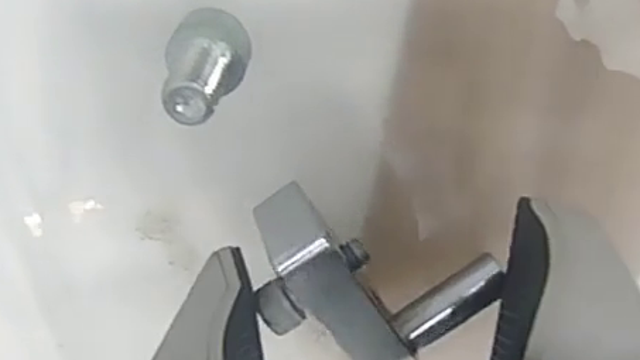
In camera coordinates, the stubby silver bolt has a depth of 106mm.
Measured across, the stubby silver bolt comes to 14mm.
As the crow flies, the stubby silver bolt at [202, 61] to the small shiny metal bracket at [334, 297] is 46mm.
